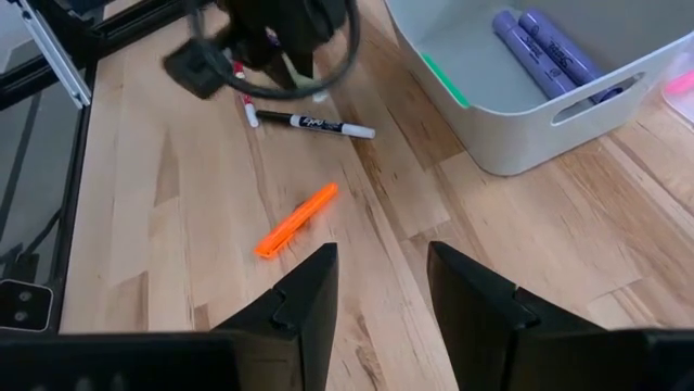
A horizontal line sweeps up the photo from the bottom edge. Which of the orange marker at (283, 232) or the purple marker at (553, 80) does it touch first?
a. the orange marker b. the purple marker
a
Suppose a pointer is wrongly resting on the orange marker at (283, 232) instead of the purple marker at (553, 80). To fix it, should it slide right or left in the picture?
a. right b. left
a
If the box drawn around the orange marker at (283, 232) is expanded until it covers the purple marker at (553, 80) too, which vertical edge of the box stays where it was, the left or right one?
a. right b. left
b
